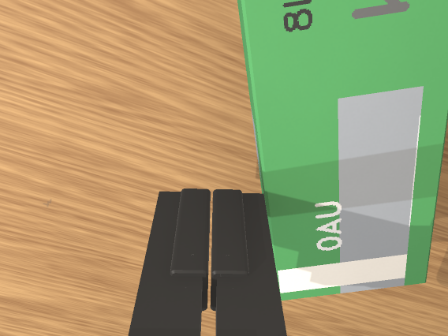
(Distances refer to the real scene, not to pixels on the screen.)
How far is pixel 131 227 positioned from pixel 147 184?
24 mm

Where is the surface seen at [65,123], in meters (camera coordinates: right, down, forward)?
(-0.059, -0.017, 0.156)

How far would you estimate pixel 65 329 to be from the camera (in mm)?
216

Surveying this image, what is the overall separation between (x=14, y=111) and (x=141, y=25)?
5.8 cm

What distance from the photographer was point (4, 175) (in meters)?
0.167

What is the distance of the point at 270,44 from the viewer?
0.103 m

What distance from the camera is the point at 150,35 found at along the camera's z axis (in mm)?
140

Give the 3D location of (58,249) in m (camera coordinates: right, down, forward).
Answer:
(-0.074, 0.037, 0.188)

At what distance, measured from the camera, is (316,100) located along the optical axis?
111 mm

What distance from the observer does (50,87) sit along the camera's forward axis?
0.489ft

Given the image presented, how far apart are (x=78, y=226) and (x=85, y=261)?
0.020 m

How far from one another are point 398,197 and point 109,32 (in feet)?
0.353

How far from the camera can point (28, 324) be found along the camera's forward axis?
0.213 metres

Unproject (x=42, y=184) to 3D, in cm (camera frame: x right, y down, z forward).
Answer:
(-7.4, 0.7, 17.0)

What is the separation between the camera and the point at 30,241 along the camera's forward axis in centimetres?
18.5

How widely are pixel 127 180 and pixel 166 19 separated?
0.066 metres

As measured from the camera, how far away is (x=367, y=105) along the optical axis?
11.2 centimetres
